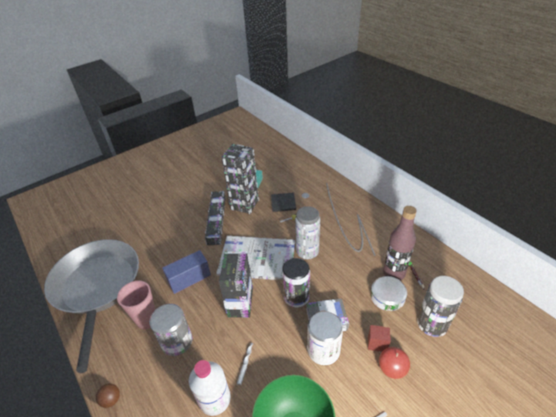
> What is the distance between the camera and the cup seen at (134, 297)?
Around 0.966 meters
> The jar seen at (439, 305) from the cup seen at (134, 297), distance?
Around 0.705 meters
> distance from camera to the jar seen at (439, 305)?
Around 0.842 meters
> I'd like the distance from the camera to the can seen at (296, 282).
Around 0.925 meters
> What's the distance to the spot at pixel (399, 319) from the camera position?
Around 0.963 meters
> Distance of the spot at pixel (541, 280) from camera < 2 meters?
Yes
